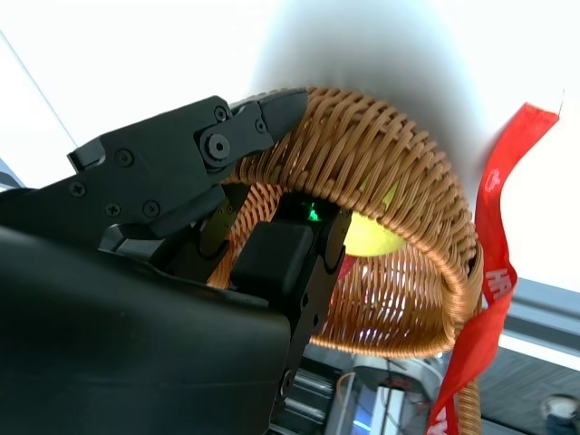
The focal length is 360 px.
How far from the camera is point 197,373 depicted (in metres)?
0.07

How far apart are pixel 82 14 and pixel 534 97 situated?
0.27 m

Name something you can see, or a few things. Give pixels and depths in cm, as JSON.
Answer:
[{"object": "woven wall", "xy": [381, 127], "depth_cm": 12.8}]

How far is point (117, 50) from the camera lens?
24.2cm

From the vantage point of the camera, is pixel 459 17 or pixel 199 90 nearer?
pixel 459 17

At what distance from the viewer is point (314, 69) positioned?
20.7cm

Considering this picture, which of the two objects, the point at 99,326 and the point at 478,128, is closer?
the point at 99,326

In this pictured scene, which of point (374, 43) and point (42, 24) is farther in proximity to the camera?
point (42, 24)

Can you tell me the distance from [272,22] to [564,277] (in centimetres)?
25.8

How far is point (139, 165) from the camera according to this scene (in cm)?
7.6

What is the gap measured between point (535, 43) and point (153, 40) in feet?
0.70

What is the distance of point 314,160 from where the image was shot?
4.89 inches

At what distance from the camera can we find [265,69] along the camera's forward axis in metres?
0.22

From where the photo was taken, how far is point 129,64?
24.8 cm

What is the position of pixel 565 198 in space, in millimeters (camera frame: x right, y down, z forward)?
(158, -13, 204)

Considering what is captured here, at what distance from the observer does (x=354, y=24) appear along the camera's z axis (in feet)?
0.59

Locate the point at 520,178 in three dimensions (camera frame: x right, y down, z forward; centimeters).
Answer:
(13.1, -2.4, 20.4)

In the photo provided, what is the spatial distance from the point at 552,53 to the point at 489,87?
2.8cm
